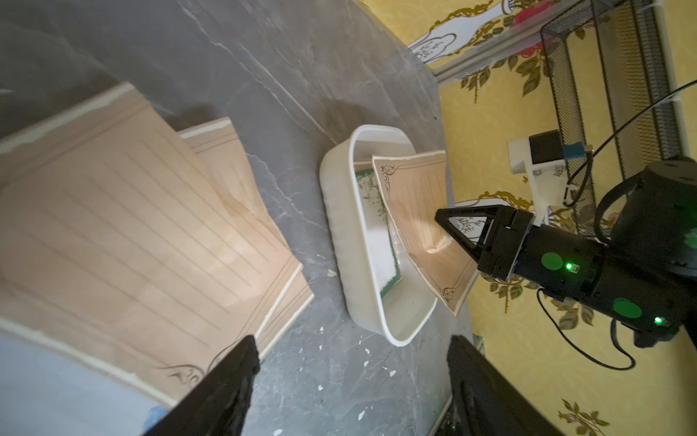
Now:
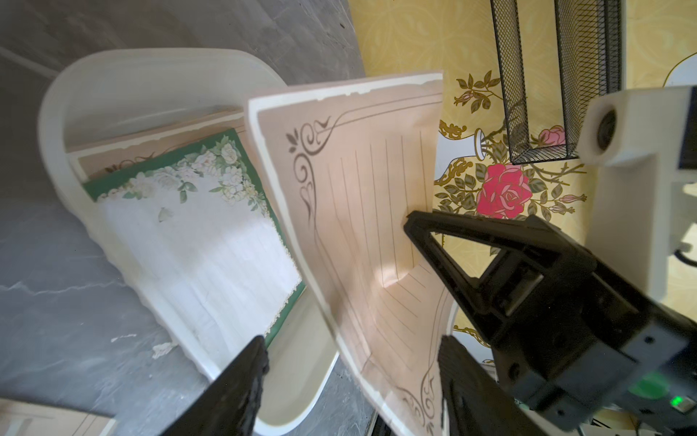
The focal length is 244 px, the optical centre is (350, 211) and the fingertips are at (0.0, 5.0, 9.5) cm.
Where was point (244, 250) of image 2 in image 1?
[372, 238]
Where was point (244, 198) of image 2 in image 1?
[376, 207]
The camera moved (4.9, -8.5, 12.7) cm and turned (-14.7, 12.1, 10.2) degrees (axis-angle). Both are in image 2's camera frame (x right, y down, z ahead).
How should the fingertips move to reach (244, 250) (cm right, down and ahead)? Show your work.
Same point in image 1: (372, 238)
Lens distortion: small
Without the rotation = (372, 238) rotated by (14.7, -12.1, -10.2) degrees = (319, 175)
Shift in x = 319 - 244 = 75 px
Pixels from centre = 319 - 350 = -31 px
Depth = (focal length * move right - pixels from centre * move ahead) / shift = (244 * 4.9 - (-31) * 12.7) / 75 = (1195.6 - (-393.7)) / 75 = 1589.3 / 75 = 21.2 cm
Right of the camera ≈ -9.3 cm
Down from the camera ≈ 3.2 cm
From the fingertips = (right, down, depth) - fingertips = (-9.3, 3.2, 21.2) - (0.0, 5.0, 9.5) = (-9.3, -1.8, 11.7) cm
Is that point where the fingertips would close? no
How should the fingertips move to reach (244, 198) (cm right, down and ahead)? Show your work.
Same point in image 1: (376, 207)
Lens distortion: small
Without the rotation = (376, 207) rotated by (14.7, -12.1, -10.2) degrees = (317, 143)
Shift in x = 317 - 244 = 73 px
Pixels from centre = 317 - 350 = -33 px
Depth = (focal length * move right - pixels from centre * move ahead) / shift = (244 * 4.9 - (-33) * 12.7) / 73 = (1195.6 - (-419.1)) / 73 = 1614.7 / 73 = 22.1 cm
Right of the camera = (x - centre x) * depth / focal length = (244 - 350) * 22.1 / 244 = -9.6 cm
Down from the camera = (y - centre y) * depth / focal length = (198 - 211) * 22.1 / 244 = -1.2 cm
From the fingertips = (right, down, depth) - fingertips = (-9.6, -1.2, 22.1) - (0.0, 5.0, 9.5) = (-9.6, -6.2, 12.6) cm
Is that point where the fingertips would close? no
